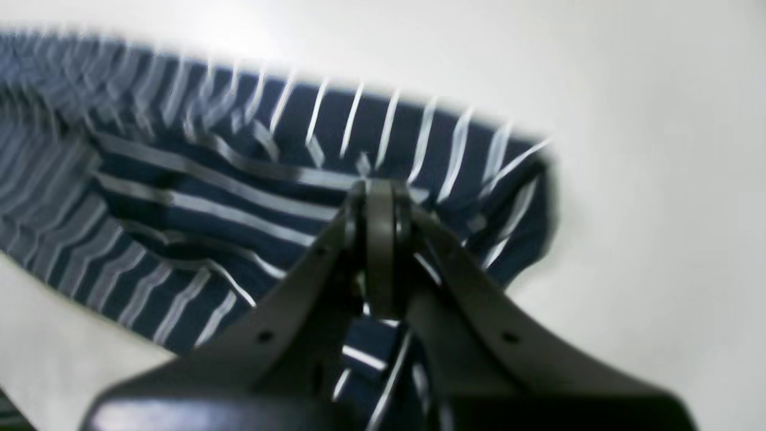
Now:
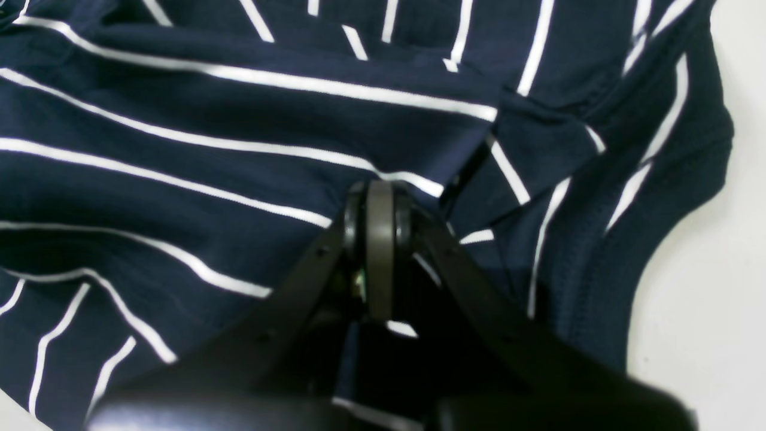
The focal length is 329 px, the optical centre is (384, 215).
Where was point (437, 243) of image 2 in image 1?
on the gripper
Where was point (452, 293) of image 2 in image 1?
on the gripper
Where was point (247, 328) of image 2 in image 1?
on the gripper
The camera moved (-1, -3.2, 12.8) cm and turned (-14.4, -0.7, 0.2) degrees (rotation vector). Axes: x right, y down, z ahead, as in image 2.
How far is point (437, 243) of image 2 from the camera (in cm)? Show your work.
In image 1: it moves with the camera, so can't triangulate
Depth by eye ~ 8.9 cm
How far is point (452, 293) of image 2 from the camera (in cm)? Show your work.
In image 1: it moves with the camera, so can't triangulate
Depth by eye ~ 7.0 cm
